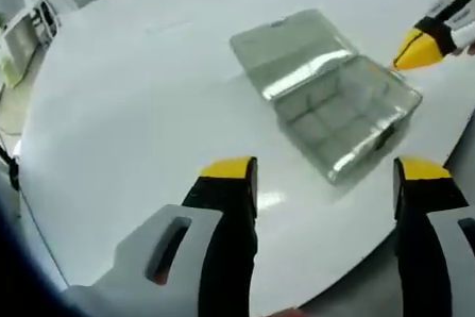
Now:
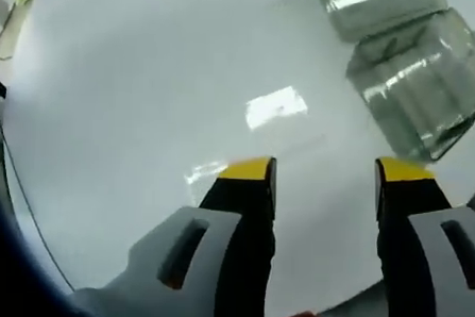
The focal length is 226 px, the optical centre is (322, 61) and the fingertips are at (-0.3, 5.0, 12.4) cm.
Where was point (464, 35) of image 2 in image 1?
[378, 73]
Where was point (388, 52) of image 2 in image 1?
[310, 104]
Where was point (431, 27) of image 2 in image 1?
[344, 75]
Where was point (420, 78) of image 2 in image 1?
[341, 118]
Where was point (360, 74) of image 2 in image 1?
[289, 127]
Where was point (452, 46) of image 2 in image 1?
[368, 85]
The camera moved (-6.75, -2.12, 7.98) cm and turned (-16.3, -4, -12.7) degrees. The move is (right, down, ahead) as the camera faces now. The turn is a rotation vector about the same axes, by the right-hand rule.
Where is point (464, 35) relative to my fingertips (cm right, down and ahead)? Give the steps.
Match in image 1: (378, 73)
Lens distortion: too large to triangulate
Depth by eye ~ 23.9 cm
Right of the camera ~ 17.8 cm
Down from the camera ~ -3.3 cm
Offset = (right, down, depth) - fingertips = (17.8, -3.3, 23.9) - (-0.3, 5.0, 12.4) = (18.1, -8.3, 11.5) cm
If I closed now, would that point be between the fingertips? no
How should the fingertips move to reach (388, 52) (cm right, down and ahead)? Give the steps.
Match in image 1: (310, 104)
Lens distortion: small
Without the rotation = (310, 104) rotated by (16.3, 4, 12.7) degrees = (324, 38)
Parallax in x = 324 - 388 = -64 px
Pixels from centre = 324 - 322 = 2 px
Depth = (focal length * move right - pixels from centre * move ahead) / parallax = (226 * (-6.75) - 2 * 7.98) / (-64) = (-1525.5 - 15.96) / (-64) = -1541.46 / (-64) = 24.1 cm
Right of the camera ~ 7.3 cm
Down from the camera ~ -1.0 cm
Offset = (right, down, depth) - fingertips = (7.3, -1.0, 24.1) - (-0.3, 5.0, 12.4) = (7.6, -6.0, 11.7) cm
If I closed now, would that point be between the fingertips? no
